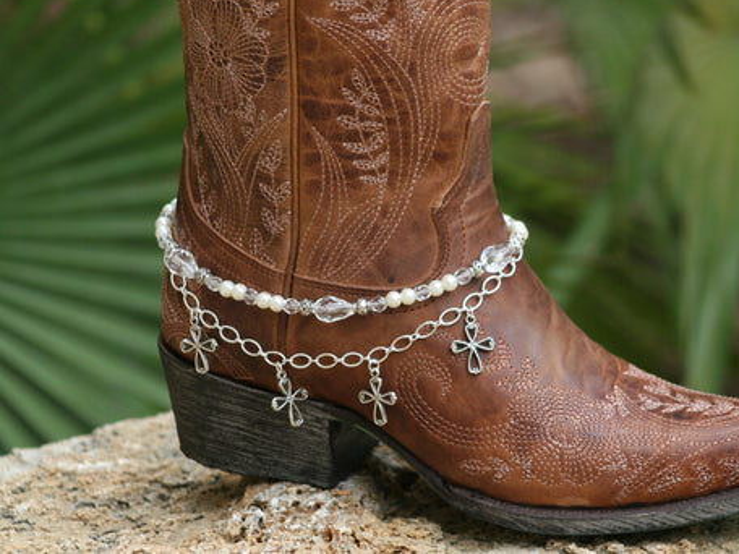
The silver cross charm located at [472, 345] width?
0.017 meters wide.
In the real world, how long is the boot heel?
It comes to about 0.083 meters.
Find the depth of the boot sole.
Estimated at 0.629 meters.
